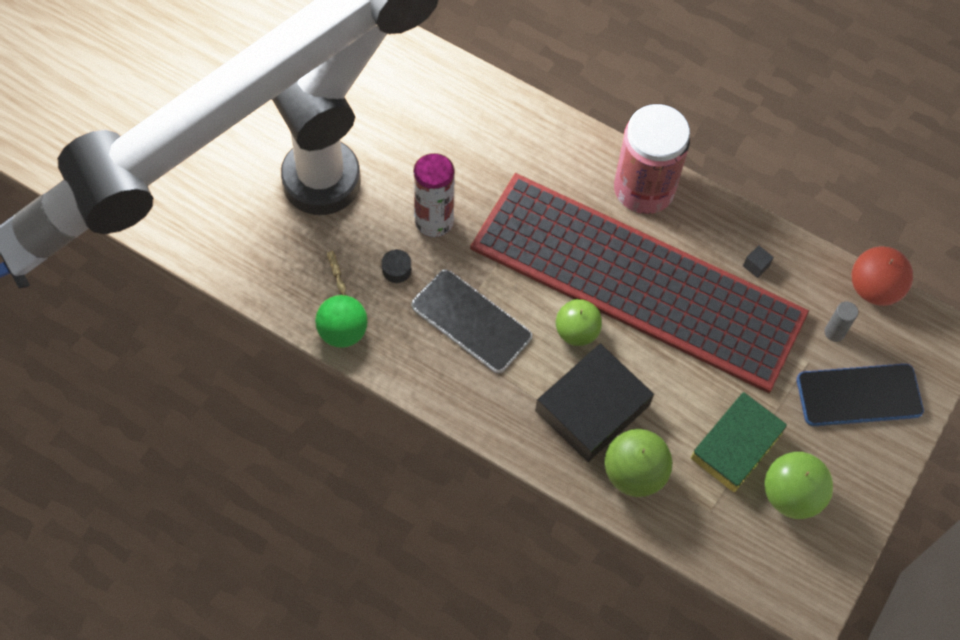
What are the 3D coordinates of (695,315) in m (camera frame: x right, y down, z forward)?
(0.280, -0.006, 1.834)

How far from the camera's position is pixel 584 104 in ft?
10.154

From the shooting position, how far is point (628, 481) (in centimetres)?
169.1

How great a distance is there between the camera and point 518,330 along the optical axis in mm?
1828

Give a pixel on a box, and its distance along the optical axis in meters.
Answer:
[594,402], 1.752 meters

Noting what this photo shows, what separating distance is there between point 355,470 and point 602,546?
0.493m

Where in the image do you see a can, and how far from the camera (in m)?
[434,194], 1.787 m

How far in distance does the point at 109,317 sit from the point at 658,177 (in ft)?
4.665

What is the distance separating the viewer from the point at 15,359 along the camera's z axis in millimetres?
2799

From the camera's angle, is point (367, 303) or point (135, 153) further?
point (367, 303)

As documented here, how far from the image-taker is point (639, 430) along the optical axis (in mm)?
1717

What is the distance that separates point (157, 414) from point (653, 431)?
129.4 centimetres

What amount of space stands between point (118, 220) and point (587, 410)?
1.986ft

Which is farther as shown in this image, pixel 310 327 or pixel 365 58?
pixel 310 327

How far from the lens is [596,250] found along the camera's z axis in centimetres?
187.1

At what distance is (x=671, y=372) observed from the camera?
1.817m

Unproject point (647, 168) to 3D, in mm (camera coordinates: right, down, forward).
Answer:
(214, -194, 1809)

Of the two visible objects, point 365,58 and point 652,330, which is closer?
point 365,58

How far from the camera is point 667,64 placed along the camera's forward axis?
3.147m
